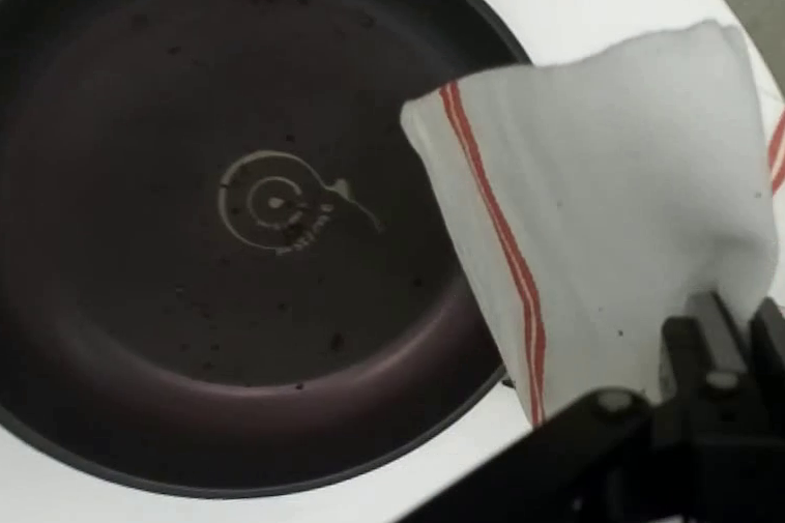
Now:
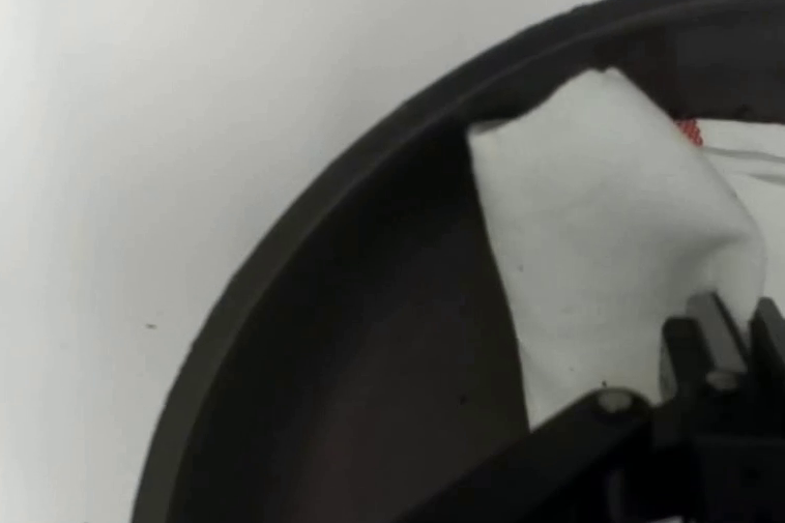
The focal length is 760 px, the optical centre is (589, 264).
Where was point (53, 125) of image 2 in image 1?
out of view
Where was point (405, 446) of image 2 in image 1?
[86, 165]
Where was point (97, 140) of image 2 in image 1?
out of view
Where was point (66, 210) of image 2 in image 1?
out of view
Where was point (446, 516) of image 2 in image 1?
on the gripper
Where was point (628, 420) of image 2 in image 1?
on the gripper
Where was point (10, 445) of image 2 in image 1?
out of view
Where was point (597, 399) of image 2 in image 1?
on the gripper
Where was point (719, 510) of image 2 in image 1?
on the gripper
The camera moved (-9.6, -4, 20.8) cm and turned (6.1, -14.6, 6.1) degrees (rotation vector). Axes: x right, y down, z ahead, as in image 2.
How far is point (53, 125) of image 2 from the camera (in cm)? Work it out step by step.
Same point in image 1: out of view, so can't triangulate
Estimated depth ≈ 20.2 cm
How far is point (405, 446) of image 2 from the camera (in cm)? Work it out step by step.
Same point in image 1: (86, 165)
Lens distortion: small
With the camera's turn undone = (86, 165) rotated by (-6.1, 14.6, -6.1) degrees = (328, 291)
Parallax in y = 291 − 446 = -155 px
Pixels from centre = 291 − 264 = 27 px
Depth = (focal length × move down − pixels from centre × move ahead) / parallax = (760 × (-4) − 27 × 20.8) / (-155) = (-3040 − 561.6) / (-155) = -3601.6 / (-155) = 23.2 cm
